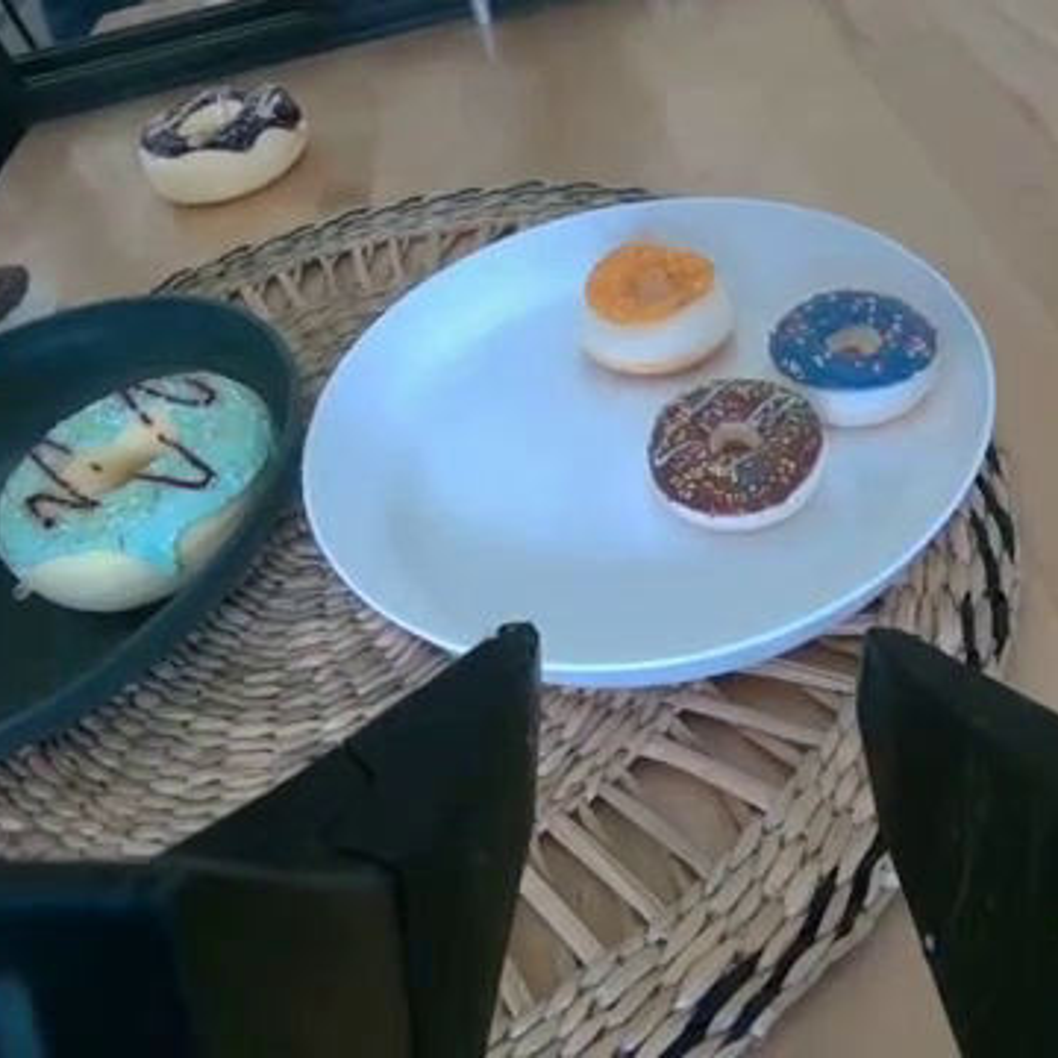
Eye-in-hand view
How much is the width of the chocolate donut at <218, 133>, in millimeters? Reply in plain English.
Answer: Close to 80 millimeters.
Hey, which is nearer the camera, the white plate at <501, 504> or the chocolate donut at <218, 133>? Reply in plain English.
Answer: That's the white plate.
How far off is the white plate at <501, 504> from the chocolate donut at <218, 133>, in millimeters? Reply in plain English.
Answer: approx 300 millimeters
